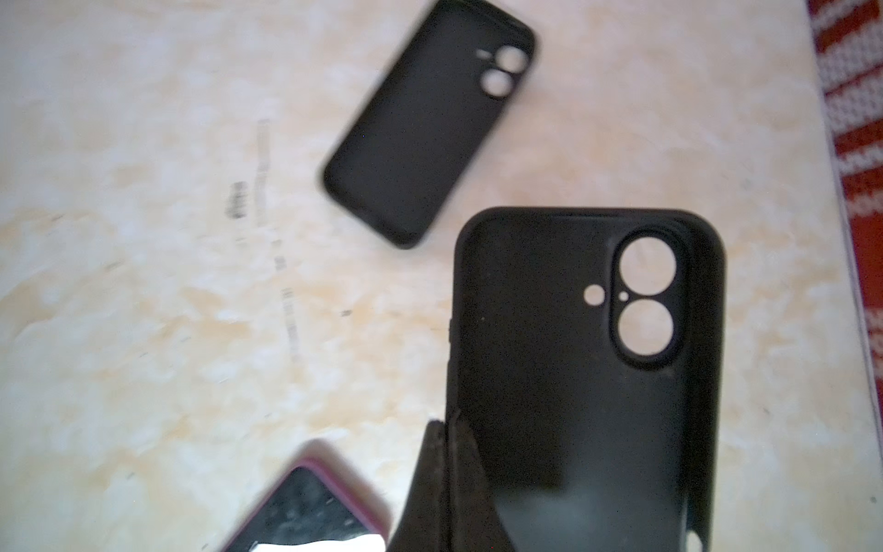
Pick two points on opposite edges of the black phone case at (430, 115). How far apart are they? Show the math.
True size ≈ 7.2 cm
Edge pixels: (382, 83), (478, 147)
Size in the image = sqrt((478 - 382)^2 + (147 - 83)^2) = 115 px
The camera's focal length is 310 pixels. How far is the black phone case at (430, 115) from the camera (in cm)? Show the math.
Distance from the camera = focal length * true size / size in the image = 310 * 7.2 / 115 = 19.4 cm
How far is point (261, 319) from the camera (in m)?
0.19
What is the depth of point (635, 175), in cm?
19.3
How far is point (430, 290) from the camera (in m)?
0.19
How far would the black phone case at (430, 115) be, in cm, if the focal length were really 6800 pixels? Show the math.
Distance from the camera = focal length * true size / size in the image = 6800 * 7.2 / 115 = 425.7 cm
